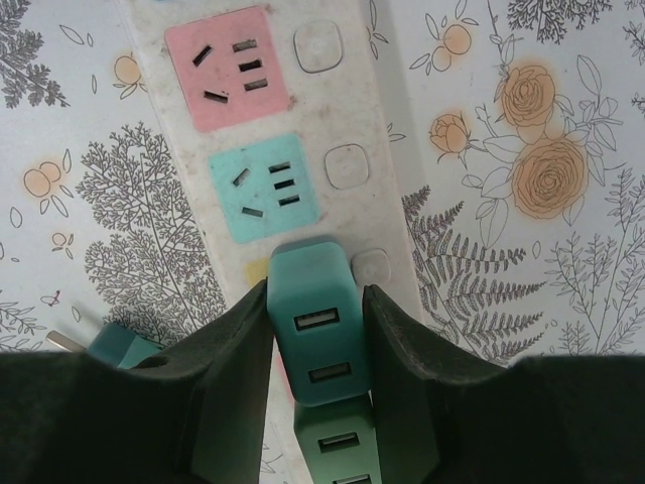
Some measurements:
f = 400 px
How far does the camera sit from the power strip at [303, 112]? A rough figure will do. Write numbers in words.
Fourteen centimetres.

Camera distance of the teal socket at [264, 186]? A rough figure will do. Write numbers in words.
Fourteen centimetres.

Between the power strip at [303, 112] and the teal socket at [264, 186], how far is it? A rough figure will do. Write numbers in words.
Three centimetres.

Order the spot at [93, 337] and the spot at [511, 322] by distance to the camera: which is closest?
The spot at [93, 337].

